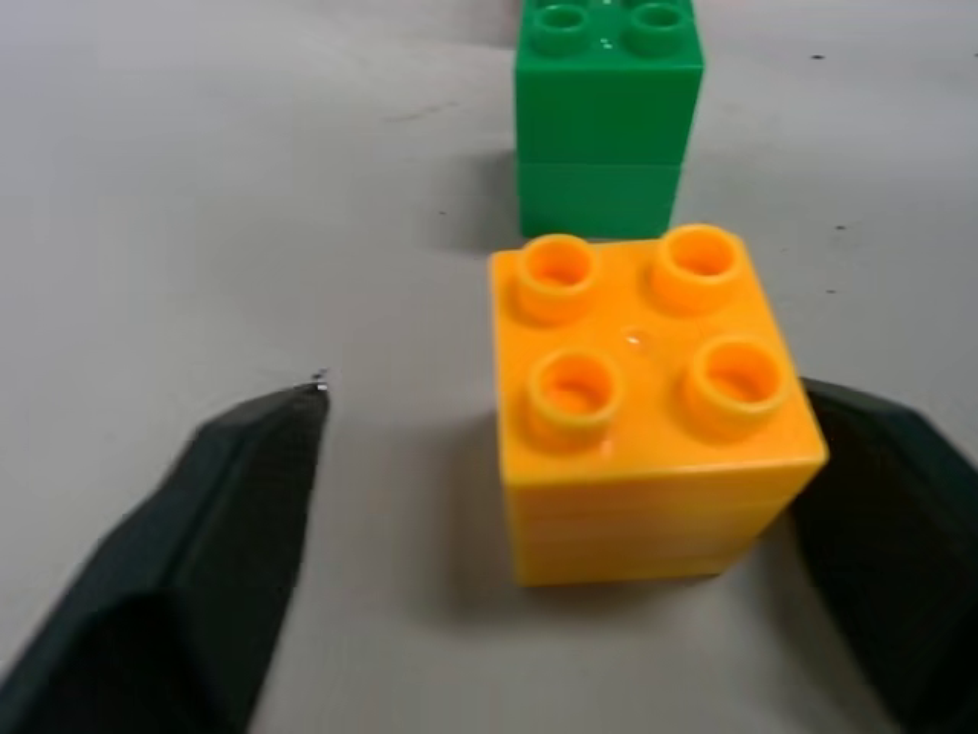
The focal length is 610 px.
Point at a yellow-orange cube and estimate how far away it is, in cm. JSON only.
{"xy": [660, 435], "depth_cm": 6.2}
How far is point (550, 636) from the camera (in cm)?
7.6
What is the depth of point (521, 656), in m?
0.074
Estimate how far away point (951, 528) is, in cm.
6.0
